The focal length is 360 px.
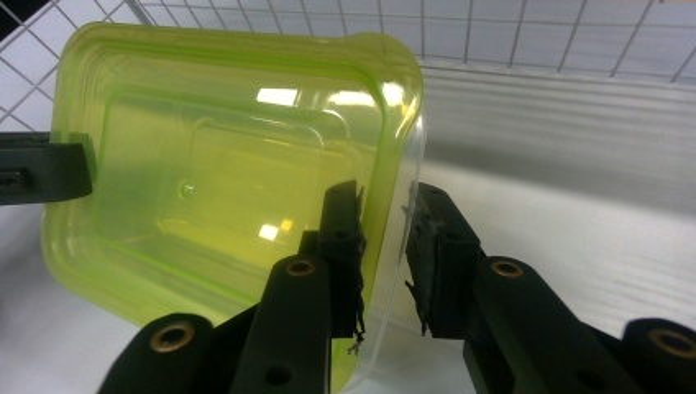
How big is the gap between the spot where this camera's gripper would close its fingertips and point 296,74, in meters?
0.059

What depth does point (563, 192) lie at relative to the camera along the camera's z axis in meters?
0.160

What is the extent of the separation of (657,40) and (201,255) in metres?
0.245

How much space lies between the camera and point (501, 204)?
0.535ft

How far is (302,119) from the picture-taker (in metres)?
0.133

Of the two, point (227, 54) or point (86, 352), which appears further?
point (86, 352)

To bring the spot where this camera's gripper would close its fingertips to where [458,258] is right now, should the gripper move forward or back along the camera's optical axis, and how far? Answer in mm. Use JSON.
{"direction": "back", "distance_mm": 37}

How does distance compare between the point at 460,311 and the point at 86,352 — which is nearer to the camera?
the point at 460,311

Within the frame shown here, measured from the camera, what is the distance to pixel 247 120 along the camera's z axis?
14.5 cm

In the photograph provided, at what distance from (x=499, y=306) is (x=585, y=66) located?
0.186 metres

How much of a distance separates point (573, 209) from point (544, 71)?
0.088 meters

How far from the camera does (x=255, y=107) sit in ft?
0.463

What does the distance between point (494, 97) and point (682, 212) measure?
97mm

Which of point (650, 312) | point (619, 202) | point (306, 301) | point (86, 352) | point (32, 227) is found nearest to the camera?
point (306, 301)

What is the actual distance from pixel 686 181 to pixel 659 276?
0.158 feet

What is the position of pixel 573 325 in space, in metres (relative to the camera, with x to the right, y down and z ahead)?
(0.035, 0.020, 0.055)

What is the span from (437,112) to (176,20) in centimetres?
23.2

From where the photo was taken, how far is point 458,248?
2.93 inches

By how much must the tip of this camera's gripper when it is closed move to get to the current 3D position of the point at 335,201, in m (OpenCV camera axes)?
(-0.012, -0.005, -0.019)

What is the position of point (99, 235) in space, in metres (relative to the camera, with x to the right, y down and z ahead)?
(-0.118, 0.019, 0.168)

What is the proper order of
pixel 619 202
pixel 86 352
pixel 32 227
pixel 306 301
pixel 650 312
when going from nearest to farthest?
pixel 306 301 < pixel 650 312 < pixel 619 202 < pixel 86 352 < pixel 32 227

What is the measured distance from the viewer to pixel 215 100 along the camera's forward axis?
14.8cm

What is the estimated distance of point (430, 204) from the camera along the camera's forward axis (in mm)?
90

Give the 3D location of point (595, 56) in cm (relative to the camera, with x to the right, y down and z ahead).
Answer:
(12.9, -7.3, 18.5)

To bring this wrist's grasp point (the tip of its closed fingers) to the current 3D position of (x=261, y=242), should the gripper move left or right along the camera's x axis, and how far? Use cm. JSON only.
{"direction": "left", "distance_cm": 4.4}

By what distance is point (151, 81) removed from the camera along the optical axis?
151 mm

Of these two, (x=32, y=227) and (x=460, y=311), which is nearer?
(x=460, y=311)
